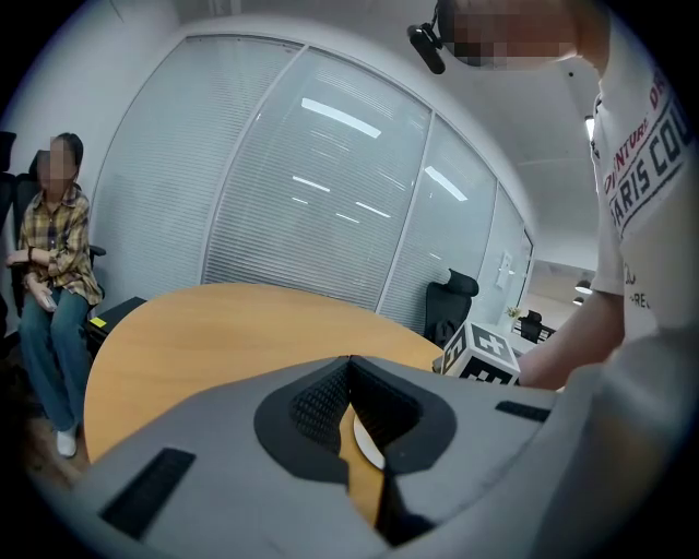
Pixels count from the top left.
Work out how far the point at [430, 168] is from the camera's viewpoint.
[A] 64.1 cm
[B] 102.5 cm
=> B
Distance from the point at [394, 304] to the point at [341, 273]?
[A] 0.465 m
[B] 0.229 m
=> A
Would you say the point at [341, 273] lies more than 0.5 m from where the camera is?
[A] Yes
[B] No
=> A
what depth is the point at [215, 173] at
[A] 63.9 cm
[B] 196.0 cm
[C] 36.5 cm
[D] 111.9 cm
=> A
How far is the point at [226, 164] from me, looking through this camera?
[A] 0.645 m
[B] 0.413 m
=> A
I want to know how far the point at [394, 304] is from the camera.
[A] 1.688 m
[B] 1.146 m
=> B
